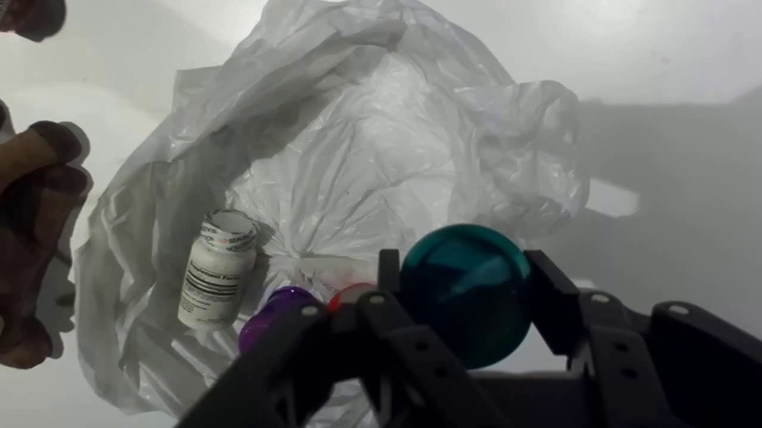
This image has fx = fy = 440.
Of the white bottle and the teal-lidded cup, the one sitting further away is the white bottle.
